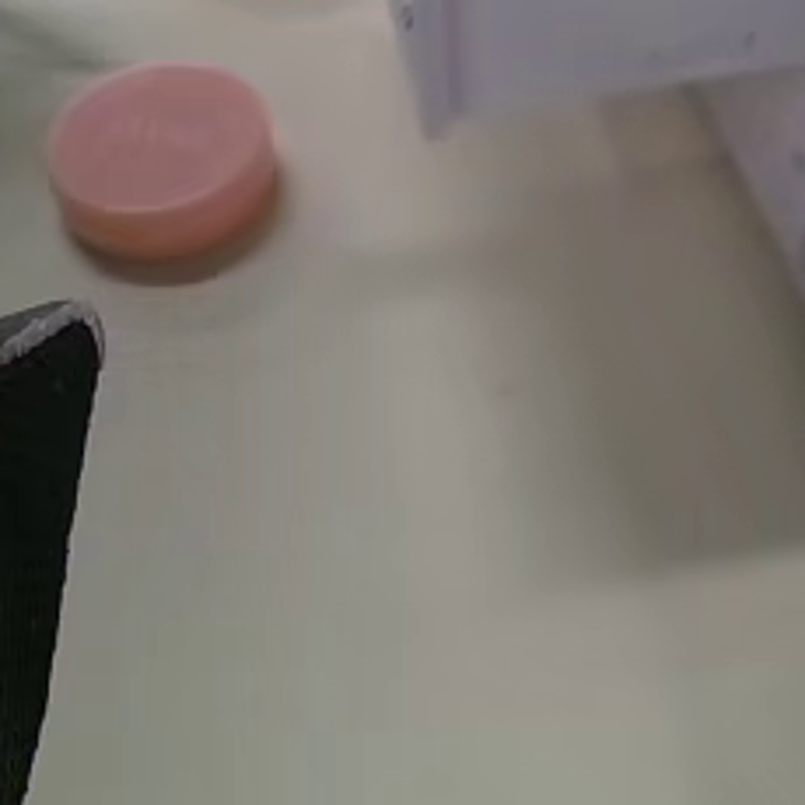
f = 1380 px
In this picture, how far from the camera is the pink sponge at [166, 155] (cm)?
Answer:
It's 34.9 cm away.
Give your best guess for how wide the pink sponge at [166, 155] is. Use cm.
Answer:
5.5 cm
